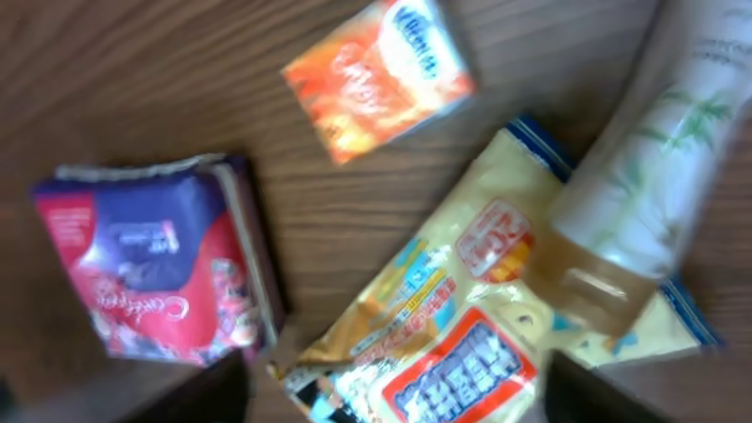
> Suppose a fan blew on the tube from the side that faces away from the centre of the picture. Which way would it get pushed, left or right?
left
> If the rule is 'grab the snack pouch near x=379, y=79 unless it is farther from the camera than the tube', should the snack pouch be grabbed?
no
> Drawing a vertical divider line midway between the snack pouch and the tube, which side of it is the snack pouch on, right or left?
left
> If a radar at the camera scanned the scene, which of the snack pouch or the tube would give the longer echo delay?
the snack pouch
